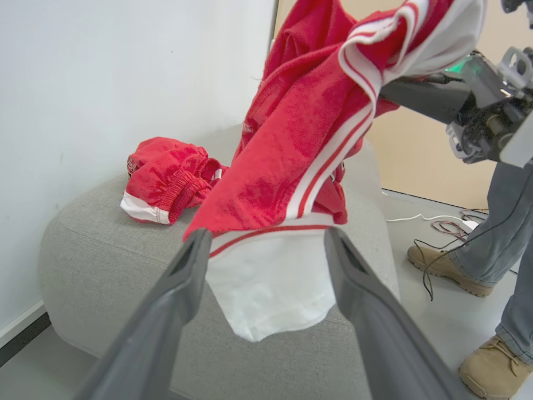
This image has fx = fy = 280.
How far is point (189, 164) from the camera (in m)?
0.42
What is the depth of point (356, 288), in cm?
7.7
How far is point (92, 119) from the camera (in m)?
0.58
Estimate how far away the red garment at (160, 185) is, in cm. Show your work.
Real size ≈ 14.1 cm
Opposite edges: (135, 219), (192, 144)
Size in the image = √((192 - 135)² + (219 - 144)²) = 94 px
Distance = focal length × real size / size in the image = 280 × 14.1 / 94 = 42.0 cm
